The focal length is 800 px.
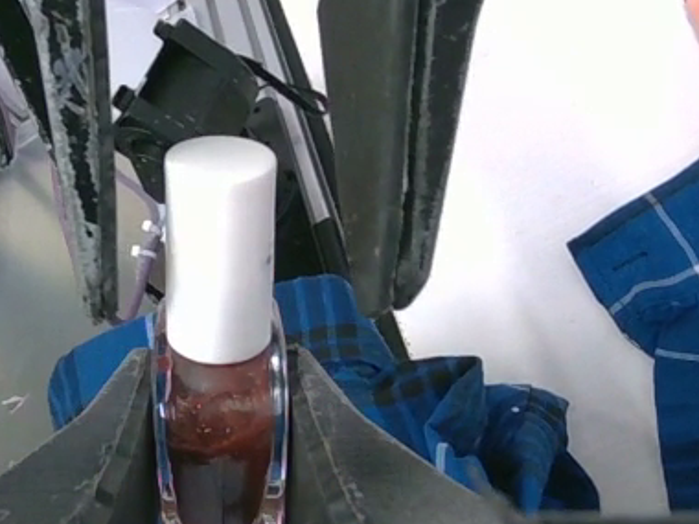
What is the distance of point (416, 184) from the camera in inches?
4.46

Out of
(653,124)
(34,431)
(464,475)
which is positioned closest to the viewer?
(464,475)

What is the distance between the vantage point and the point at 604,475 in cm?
36.3

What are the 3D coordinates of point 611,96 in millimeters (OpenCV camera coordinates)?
(144, -92, 468)

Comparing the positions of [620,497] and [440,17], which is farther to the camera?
[620,497]

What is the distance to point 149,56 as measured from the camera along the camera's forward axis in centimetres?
45.3

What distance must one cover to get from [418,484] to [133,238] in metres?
0.537

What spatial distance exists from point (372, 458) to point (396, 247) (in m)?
0.034

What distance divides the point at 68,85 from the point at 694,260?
1.150 ft

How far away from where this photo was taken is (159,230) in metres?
0.586

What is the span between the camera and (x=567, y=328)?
16.05 inches

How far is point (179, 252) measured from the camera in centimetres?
11.0

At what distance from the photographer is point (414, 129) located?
0.111 meters

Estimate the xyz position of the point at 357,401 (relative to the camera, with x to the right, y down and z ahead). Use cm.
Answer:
(0.2, 4.9, 28.1)

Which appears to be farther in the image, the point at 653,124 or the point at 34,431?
the point at 34,431

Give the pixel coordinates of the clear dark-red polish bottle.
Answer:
(217, 455)

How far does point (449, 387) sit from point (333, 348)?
0.138 ft

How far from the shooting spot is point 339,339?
0.287m
